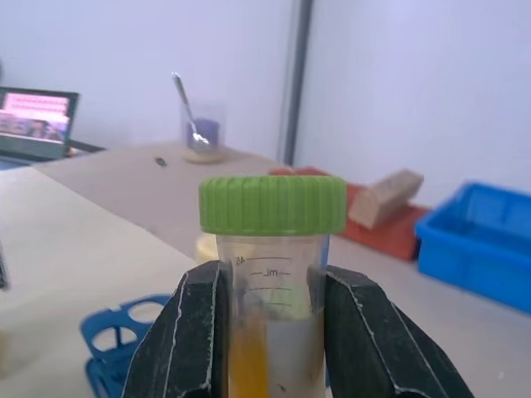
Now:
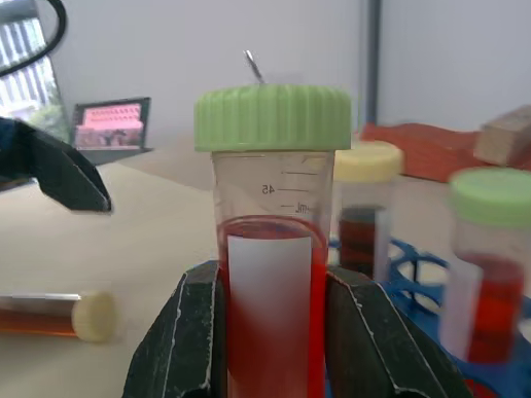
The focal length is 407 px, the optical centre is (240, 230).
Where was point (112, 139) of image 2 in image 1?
[34, 130]
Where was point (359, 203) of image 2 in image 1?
hidden
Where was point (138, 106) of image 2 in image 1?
[65, 100]
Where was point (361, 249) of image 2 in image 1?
hidden
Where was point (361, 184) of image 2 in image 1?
hidden
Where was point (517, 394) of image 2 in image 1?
out of view
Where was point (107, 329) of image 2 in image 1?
out of view
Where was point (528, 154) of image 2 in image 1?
[393, 220]
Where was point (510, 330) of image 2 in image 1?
out of view
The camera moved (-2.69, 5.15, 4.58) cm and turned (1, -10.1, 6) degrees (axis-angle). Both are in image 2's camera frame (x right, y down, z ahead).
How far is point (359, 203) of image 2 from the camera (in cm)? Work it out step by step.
Same point in image 1: hidden, so can't triangulate
Estimated depth ≈ 20.3 cm
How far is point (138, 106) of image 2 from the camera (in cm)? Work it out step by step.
Same point in image 1: (65, 100)
Lens distortion: small
With the camera's turn undone = (65, 100) rotated by (-1, 10.1, -6) degrees = (134, 129)
Disparity in y = 129 - 106 = 23 px
Pixels from centre = 129 - 230 = -101 px
Depth = (focal length * move down - pixels from centre * move ahead) / disparity = (407 * 5.15 - (-101) * 4.58) / 23 = (2096.05 - (-462.58)) / 23 = 2558.63 / 23 = 111.2 cm
